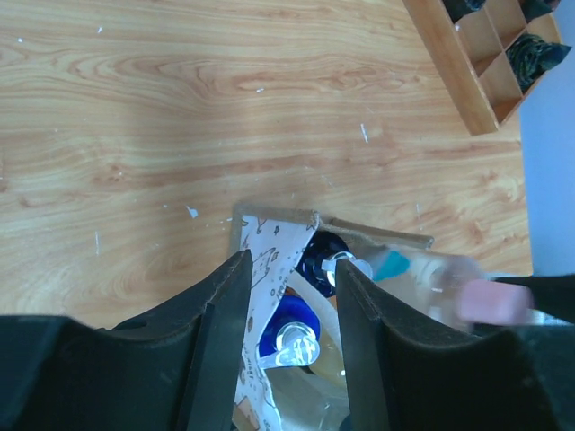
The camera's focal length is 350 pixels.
The spot at pixel [557, 389] appears at a camera distance of 30 millimeters.
The range from the camera to the spot at pixel [227, 415] is 105 millimeters.
In this photo, of the spot at pixel [84, 279] and the spot at pixel [359, 187], the more distant one is the spot at pixel [359, 187].
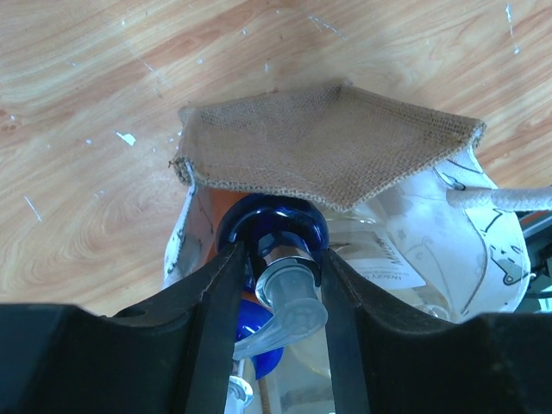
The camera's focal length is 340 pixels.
The spot at pixel [279, 74] appears at a camera distance of 264 millimeters.
The range from the camera to the spot at pixel [203, 57] is 250 millimeters.
In this photo, of the spot at pixel [280, 179] and the spot at pixel [279, 21], the more distant one is the spot at pixel [279, 21].
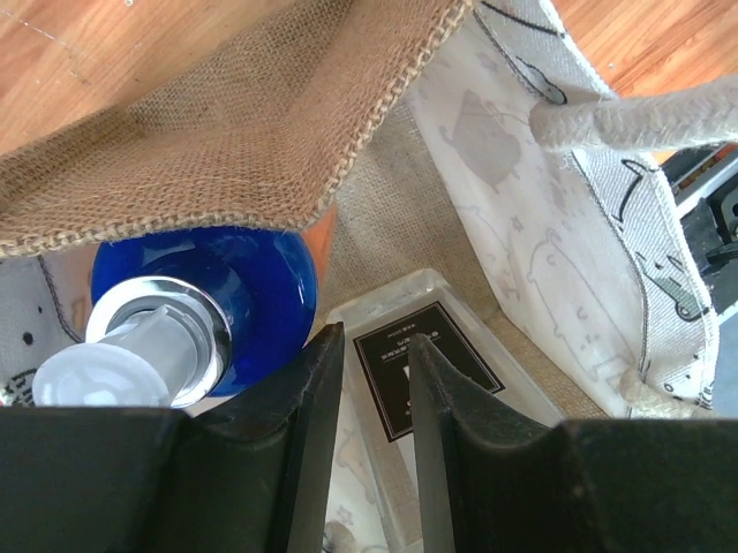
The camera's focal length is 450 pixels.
The spot at pixel [164, 322] appears at a camera distance of 106 millimeters.
The range from the camera to the spot at pixel [518, 158] is 166 millimeters.
In this photo, of the spot at pixel [461, 528] and the spot at pixel [642, 206], the more distant one is the spot at pixel [642, 206].
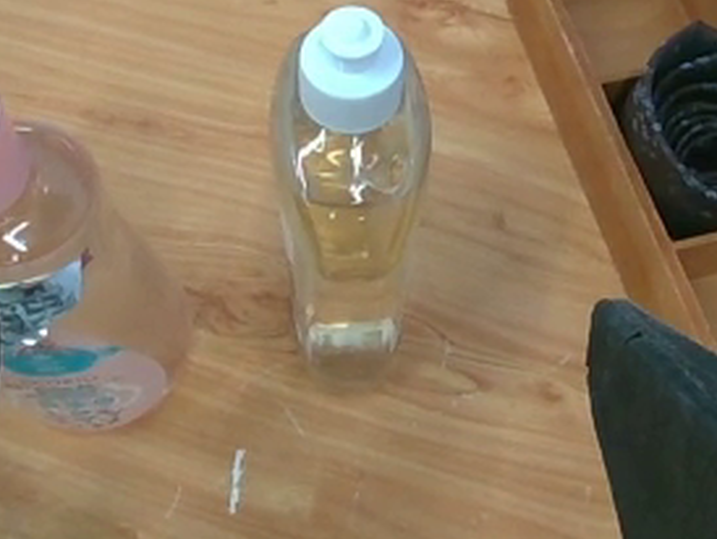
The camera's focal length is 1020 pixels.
The spot at pixel [231, 344] appears at a camera distance of 446 millimeters.
The range from the camera to the spot at pixel [417, 171] is 312 millimeters.
In this photo, of the spot at pixel [163, 100] and the spot at pixel [341, 375], the more distant one is the spot at pixel [163, 100].
